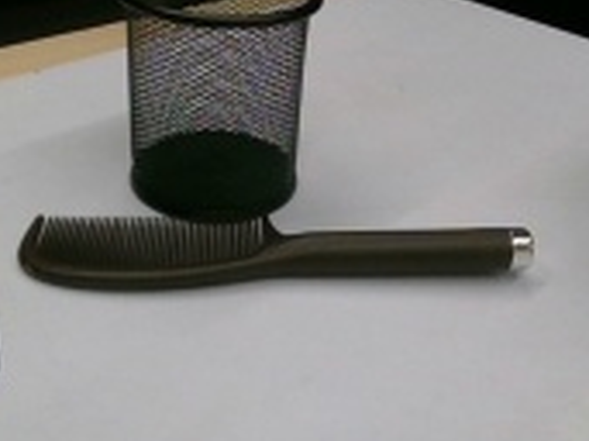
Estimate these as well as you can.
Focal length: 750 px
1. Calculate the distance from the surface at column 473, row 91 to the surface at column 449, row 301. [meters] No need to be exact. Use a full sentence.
The direct distance between the surface at column 473, row 91 and the surface at column 449, row 301 works out to 0.24 metres.
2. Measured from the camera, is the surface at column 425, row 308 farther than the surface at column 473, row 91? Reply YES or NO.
NO
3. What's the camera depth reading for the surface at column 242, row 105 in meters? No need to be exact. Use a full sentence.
Looking through the camera, the surface at column 242, row 105 is about 0.32 metres away.
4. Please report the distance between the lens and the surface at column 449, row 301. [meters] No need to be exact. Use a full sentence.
The photo places the surface at column 449, row 301 at a depth of 0.32 metres.
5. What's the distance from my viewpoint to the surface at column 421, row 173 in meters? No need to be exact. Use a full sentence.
The distance from the camera to the surface at column 421, row 173 is 0.41 metres.
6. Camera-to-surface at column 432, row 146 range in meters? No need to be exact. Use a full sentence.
The surface at column 432, row 146 sits 0.44 metres from the camera.
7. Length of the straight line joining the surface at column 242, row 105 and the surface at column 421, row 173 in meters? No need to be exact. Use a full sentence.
Going straight from the surface at column 242, row 105 to the surface at column 421, row 173 covers 0.13 metres.
